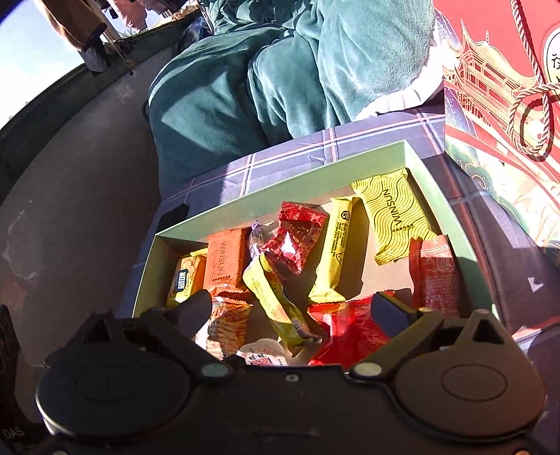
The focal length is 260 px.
If a cloth were dragged sideways across the view toward the left, which would be the final one it met, the brown packet at x=226, y=261 or the long yellow packet at x=329, y=267?
The brown packet

If someone looked at this image through the back of the sheet, on which side of the brown packet at x=226, y=261 would they see the long yellow packet at x=329, y=267, left or right?
Left

